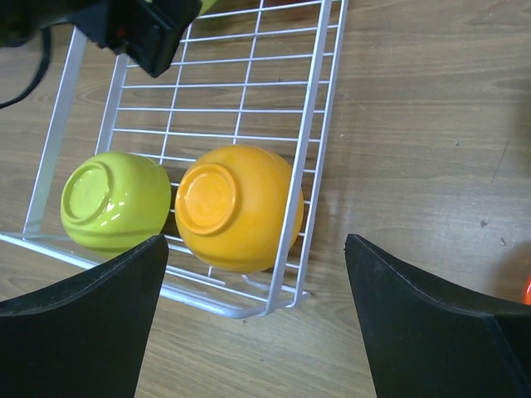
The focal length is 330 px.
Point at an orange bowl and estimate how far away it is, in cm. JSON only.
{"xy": [231, 199], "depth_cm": 22.8}
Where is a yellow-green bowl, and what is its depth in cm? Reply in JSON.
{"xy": [117, 195], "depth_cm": 28.0}
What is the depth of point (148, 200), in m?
0.292
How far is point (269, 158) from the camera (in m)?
0.255
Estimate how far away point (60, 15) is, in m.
0.173
